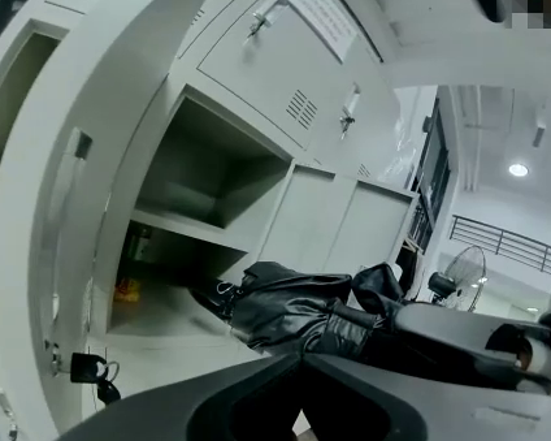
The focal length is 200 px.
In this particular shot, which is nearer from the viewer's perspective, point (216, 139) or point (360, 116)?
point (360, 116)

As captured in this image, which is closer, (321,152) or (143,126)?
(143,126)

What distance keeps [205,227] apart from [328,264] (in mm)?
316

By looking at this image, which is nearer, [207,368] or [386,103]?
[207,368]

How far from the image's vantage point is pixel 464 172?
149.18 inches

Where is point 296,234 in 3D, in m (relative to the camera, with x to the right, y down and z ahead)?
(0.041, 0.027, 0.373)

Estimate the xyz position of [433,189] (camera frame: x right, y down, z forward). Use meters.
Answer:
(3.172, -0.780, 3.336)

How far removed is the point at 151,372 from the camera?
28.6cm

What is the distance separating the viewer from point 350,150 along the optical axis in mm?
500

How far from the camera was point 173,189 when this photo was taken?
0.624m

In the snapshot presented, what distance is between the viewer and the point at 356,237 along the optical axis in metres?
0.323

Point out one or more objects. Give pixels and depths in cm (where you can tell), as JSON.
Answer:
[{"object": "key", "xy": [90, 370]}, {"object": "umbrella", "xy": [298, 311], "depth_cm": 14.0}]

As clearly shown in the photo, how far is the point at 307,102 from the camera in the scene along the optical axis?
39.4 centimetres

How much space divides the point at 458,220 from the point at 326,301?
5917 mm

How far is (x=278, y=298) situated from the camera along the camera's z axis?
0.154 meters

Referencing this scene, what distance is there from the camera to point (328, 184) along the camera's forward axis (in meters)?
0.367

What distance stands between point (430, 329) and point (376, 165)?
62.0cm

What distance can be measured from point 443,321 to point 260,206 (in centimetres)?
43.5
